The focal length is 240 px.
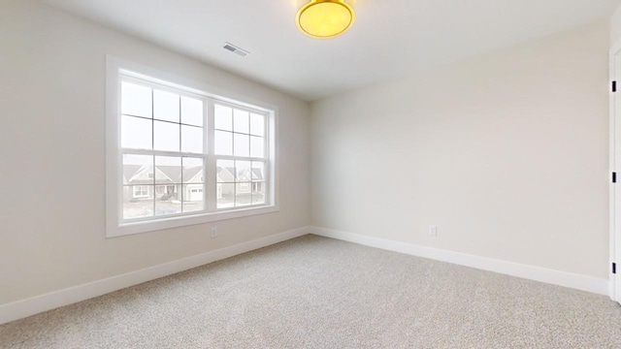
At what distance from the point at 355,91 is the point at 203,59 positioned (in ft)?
7.67

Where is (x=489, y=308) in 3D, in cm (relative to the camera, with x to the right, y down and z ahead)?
(149, 112, 204)

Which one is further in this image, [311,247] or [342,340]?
[311,247]

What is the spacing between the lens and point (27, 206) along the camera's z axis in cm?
198

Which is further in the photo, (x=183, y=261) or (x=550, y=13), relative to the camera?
(x=183, y=261)

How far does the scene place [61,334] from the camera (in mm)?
1715

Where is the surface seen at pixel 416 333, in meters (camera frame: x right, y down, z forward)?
(0.75, 1.13, 1.72)

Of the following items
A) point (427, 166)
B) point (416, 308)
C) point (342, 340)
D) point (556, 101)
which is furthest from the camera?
point (427, 166)

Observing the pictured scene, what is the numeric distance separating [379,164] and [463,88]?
1.45 m

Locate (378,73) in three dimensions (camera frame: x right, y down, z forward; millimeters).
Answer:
(967, -1433, 3447)

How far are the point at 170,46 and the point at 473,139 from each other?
372 centimetres

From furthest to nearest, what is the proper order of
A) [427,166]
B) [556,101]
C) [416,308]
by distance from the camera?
1. [427,166]
2. [556,101]
3. [416,308]

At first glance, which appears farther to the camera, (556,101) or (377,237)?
(377,237)

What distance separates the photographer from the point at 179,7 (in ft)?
6.91

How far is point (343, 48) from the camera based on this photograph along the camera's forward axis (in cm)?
278

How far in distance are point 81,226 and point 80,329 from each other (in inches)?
35.2

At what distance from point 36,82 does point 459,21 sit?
148 inches

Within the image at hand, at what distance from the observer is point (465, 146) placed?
3066 millimetres

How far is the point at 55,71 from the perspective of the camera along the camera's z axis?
83.2 inches

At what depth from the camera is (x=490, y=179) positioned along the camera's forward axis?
289cm

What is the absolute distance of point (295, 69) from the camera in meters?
3.31

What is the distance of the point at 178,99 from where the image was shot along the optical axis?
3.04 m

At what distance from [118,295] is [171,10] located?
2.65 m
